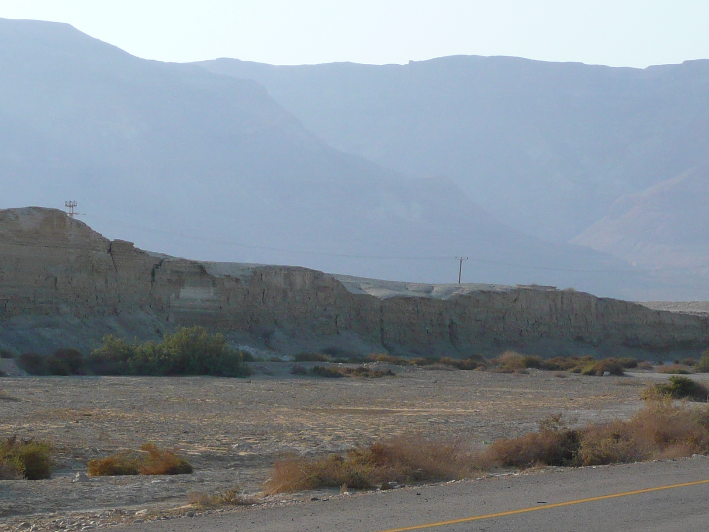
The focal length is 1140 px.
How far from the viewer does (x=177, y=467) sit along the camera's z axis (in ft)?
59.0

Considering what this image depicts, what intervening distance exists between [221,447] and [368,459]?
5483 mm

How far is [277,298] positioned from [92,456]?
4744cm

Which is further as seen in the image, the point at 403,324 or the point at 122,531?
the point at 403,324

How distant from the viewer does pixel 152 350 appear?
49.9m

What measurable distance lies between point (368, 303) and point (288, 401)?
36.6 metres

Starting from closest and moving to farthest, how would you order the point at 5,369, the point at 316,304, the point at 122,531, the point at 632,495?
the point at 122,531, the point at 632,495, the point at 5,369, the point at 316,304

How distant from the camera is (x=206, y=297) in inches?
2495

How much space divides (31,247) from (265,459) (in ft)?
129

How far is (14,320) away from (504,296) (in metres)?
35.2

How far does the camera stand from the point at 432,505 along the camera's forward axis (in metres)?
13.2

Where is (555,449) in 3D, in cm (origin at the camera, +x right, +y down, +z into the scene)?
(359, 329, 2054)

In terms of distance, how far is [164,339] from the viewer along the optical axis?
5487 centimetres

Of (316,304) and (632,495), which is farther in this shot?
(316,304)

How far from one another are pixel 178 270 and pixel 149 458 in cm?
4483

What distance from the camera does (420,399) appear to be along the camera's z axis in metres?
38.7

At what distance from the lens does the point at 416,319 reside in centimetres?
7353

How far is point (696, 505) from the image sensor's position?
12969mm

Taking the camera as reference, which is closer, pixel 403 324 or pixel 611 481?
pixel 611 481

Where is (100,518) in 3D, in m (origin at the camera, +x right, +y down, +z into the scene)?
(-2.92, 2.90, 12.91)

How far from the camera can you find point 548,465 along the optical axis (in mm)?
20085

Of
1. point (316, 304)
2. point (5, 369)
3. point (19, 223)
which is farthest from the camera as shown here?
point (316, 304)

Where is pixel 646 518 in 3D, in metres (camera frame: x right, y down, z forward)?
(3.01, 2.61, 11.90)
